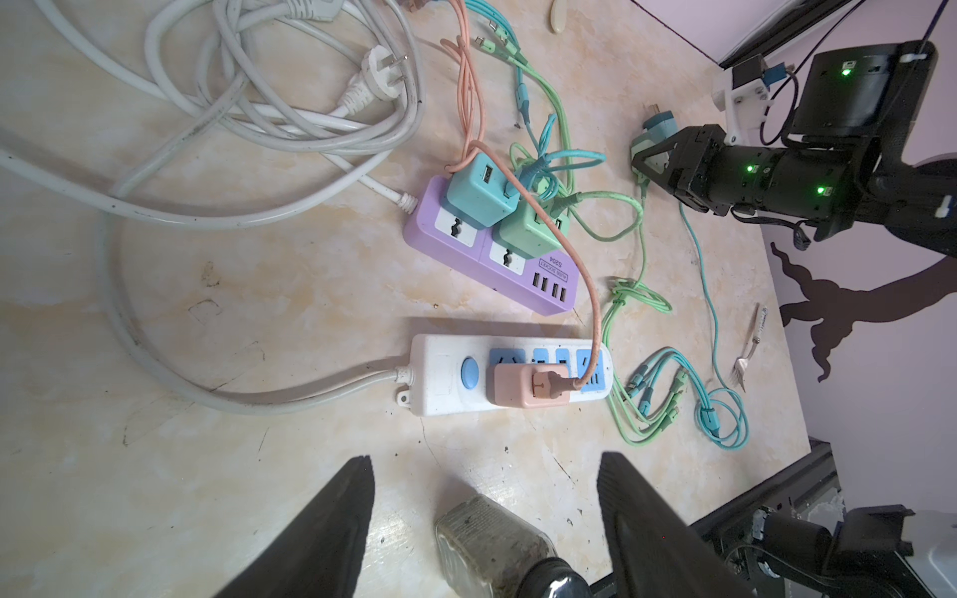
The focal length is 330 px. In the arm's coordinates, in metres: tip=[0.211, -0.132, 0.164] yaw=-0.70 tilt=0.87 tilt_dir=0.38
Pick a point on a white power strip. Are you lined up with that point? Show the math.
White power strip: pixel (440, 393)
Going straight down, the gripper lands at: (367, 424)
Offset right in the picture ≈ 0.039 m
Offset up in the picture ≈ 0.019 m
Picture right, in the arm's axes = (cos(yaw), sin(yaw)) = (cos(-0.70), sin(-0.70)) = (0.765, -0.644)
Picture up, in the arm's axes = (-sin(yaw), cos(yaw)) = (0.644, 0.765)
Move = offset right × picture right + offset up × picture up = 0.039 × (0.765, -0.644) + 0.019 × (0.644, 0.765) = (0.042, -0.011) m
Target = tip + move = (0.211, -0.132) + (0.042, -0.011) = (0.253, -0.143) m
Length of the move = √(0.042² + (-0.011)²) = 0.043 m
Lined up (within 0.02 m)? 0.043 ≥ 0.02, so no
